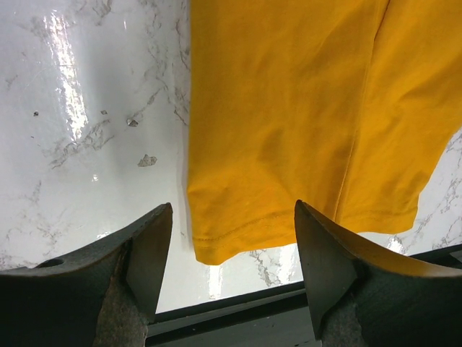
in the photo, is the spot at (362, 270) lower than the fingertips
Yes.

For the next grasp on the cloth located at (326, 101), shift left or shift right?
Pretty sure it's right.

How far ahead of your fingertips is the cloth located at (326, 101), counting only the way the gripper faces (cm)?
Roughly 7 cm.

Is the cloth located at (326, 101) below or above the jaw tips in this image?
In the image, the cloth located at (326, 101) is above the jaw tips.

